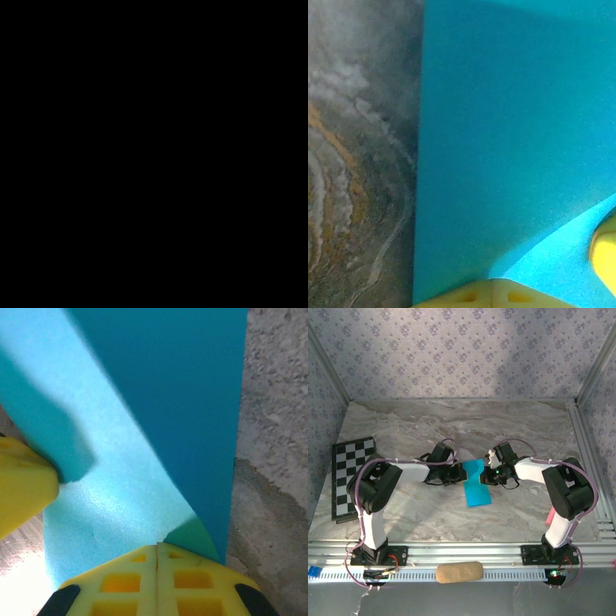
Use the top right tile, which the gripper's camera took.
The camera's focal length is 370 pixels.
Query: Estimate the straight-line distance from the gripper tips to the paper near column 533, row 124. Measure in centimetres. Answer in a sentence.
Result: The straight-line distance between the gripper tips and the paper near column 533, row 124 is 4.6 cm.
